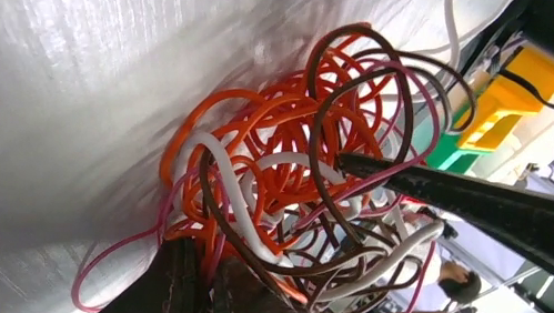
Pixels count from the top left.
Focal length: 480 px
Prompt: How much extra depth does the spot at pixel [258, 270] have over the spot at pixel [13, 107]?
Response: 0.040 m

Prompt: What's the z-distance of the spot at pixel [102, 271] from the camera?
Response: 0.127 m

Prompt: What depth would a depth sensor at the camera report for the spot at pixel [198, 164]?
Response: 0.117 m

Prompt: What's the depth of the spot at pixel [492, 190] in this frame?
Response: 0.104 m

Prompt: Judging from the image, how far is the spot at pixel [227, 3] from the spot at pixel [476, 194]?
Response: 0.063 m

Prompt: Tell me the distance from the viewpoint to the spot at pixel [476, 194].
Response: 0.104 m

